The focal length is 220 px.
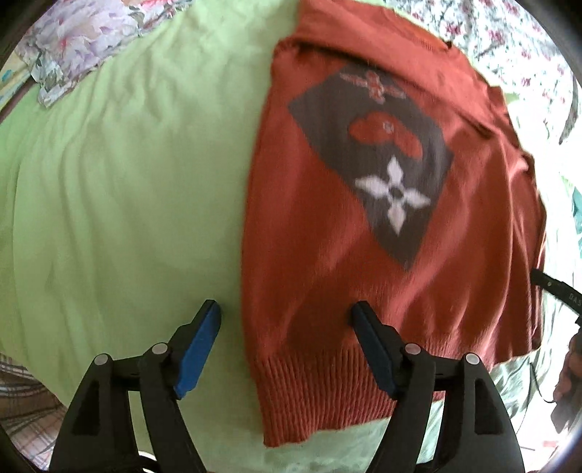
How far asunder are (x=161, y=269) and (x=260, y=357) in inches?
3.45

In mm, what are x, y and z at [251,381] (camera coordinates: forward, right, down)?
(128, -24, 90)

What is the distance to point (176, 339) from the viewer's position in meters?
0.083

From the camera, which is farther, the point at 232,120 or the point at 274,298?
the point at 232,120

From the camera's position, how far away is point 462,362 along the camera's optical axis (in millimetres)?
63

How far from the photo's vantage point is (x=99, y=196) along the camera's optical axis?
139 mm

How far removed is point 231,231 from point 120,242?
89 millimetres

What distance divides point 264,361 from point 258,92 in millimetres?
226

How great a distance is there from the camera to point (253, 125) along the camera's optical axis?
6.73 inches

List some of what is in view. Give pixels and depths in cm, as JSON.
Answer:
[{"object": "light green bedsheet", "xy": [127, 182], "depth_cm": 14.5}]

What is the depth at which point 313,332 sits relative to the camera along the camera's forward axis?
128mm

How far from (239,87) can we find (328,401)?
0.905 feet

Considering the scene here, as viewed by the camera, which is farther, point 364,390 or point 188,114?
point 188,114

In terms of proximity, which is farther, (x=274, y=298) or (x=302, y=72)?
(x=302, y=72)

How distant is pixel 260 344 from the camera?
124 mm

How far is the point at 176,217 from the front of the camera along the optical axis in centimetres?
14.6

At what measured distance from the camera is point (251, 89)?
18.0cm

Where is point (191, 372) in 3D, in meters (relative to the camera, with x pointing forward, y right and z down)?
(0.073, -0.038, 0.051)
